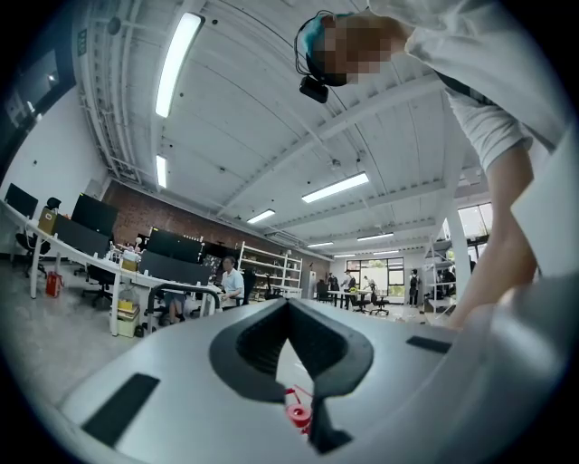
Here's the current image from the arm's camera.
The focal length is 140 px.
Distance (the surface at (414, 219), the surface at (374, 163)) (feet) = 8.7
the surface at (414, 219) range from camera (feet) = 10.1
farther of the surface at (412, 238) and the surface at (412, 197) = surface at (412, 238)
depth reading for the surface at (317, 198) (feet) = 7.4
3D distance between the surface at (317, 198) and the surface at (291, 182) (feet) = 2.1
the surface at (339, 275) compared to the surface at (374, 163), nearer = surface at (374, 163)
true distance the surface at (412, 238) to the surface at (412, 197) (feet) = 9.0
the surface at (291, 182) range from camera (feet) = 8.4
